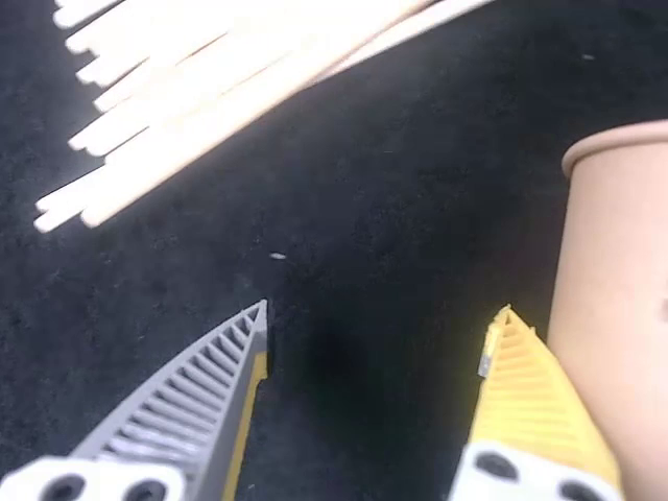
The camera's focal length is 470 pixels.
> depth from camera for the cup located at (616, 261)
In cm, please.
9.4 centimetres
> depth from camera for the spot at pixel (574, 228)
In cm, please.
10.8 centimetres
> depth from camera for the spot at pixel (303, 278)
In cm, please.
14.5 centimetres
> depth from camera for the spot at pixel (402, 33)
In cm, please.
15.3 centimetres
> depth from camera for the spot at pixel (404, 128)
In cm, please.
15.0 centimetres
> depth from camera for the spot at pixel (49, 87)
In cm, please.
16.0 centimetres
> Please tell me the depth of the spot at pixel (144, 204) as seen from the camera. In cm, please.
15.2 centimetres
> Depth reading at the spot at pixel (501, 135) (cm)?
14.6 centimetres
